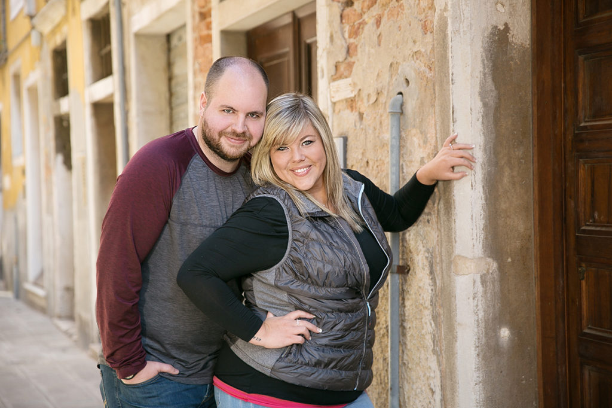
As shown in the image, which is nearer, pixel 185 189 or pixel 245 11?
pixel 185 189

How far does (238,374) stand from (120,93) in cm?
527

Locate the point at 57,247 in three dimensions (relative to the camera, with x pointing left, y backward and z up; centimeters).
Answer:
(370, -955, -64)

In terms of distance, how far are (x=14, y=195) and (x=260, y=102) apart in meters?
11.8

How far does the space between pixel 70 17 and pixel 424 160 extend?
7246 mm

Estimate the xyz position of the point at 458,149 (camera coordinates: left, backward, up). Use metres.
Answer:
(-0.60, -2.52, 0.21)

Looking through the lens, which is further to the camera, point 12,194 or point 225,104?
point 12,194

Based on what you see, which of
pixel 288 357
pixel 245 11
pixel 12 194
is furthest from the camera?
pixel 12 194

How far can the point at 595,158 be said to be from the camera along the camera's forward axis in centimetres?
245

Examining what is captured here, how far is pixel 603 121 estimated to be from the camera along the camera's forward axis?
242cm

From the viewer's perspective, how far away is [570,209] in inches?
101

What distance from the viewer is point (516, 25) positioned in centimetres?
256

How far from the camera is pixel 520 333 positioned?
8.66 ft

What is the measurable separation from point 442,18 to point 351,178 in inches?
29.5

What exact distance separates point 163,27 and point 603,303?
201 inches

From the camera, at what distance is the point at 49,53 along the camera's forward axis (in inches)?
387

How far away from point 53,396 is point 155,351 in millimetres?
4171

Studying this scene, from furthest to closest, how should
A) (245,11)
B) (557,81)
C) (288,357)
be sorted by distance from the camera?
(245,11) → (557,81) → (288,357)

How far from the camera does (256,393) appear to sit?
2127mm

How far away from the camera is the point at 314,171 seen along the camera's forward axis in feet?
7.44

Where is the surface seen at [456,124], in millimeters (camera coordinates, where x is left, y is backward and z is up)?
(-596, -2545, 317)

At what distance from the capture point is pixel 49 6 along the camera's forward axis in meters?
8.91

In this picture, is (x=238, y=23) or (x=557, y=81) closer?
(x=557, y=81)
